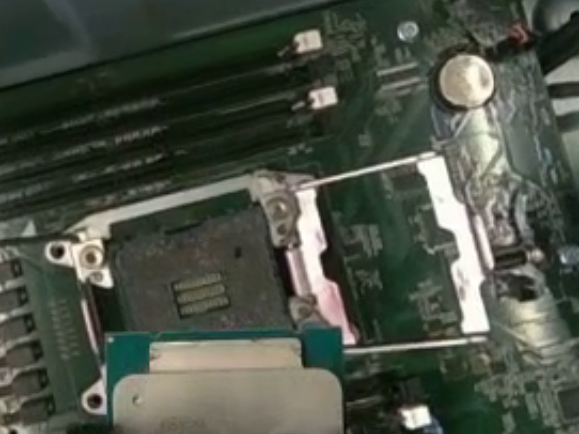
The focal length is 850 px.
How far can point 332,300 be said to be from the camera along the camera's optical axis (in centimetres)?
30.9

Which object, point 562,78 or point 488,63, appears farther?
point 562,78

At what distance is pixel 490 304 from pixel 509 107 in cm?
7.3

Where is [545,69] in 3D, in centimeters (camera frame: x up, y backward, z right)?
(5.7, -33.7, 9.8)

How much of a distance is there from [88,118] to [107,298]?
0.066 meters

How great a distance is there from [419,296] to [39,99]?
0.157 m

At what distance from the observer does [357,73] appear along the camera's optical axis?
0.318 meters

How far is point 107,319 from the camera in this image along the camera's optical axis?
30.7 cm

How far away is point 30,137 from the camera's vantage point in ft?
0.996

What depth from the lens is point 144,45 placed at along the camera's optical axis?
0.997ft

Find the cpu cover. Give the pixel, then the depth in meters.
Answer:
(409, 242), 0.321 meters

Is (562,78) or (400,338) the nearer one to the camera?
(400,338)

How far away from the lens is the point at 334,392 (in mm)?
162

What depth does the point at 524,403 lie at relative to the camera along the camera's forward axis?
0.327 meters

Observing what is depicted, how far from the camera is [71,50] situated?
11.31 inches

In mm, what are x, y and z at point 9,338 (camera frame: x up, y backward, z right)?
(-44, -300, -100)

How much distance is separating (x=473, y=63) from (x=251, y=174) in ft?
0.298
